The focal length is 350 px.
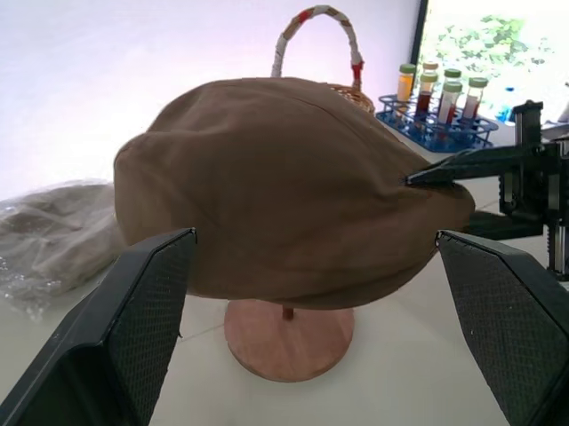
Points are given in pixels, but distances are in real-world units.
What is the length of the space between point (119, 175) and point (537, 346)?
7.14 inches

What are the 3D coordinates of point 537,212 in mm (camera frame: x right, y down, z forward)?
(148, -1, 203)

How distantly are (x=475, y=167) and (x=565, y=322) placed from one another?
0.522ft

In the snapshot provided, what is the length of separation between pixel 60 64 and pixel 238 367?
0.54m

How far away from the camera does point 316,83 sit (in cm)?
22.2

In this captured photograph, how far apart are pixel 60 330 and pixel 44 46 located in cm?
63.1

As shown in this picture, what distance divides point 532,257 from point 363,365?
30.3 cm

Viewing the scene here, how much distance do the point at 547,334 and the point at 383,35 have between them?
0.92 meters

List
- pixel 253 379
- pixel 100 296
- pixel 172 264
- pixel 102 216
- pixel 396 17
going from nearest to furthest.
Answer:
pixel 100 296 → pixel 172 264 → pixel 253 379 → pixel 102 216 → pixel 396 17

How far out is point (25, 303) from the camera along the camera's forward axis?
404 mm

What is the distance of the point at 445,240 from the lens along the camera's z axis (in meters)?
0.10

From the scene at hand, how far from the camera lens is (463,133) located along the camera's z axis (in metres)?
0.71

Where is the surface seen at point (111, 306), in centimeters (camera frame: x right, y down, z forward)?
(-3.1, 1.7, 6.2)

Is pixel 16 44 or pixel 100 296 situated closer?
pixel 100 296

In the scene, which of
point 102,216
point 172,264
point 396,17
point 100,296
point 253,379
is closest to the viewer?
point 100,296

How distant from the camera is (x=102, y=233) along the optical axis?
456 millimetres

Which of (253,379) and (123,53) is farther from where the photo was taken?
(123,53)

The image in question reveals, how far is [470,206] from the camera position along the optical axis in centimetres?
20.1

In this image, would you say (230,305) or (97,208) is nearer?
(230,305)

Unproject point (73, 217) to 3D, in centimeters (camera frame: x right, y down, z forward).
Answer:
(-30.5, 0.5, 50.1)

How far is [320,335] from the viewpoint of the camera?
36.3 centimetres

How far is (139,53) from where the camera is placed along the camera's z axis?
602mm

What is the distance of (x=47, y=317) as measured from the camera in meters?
0.39
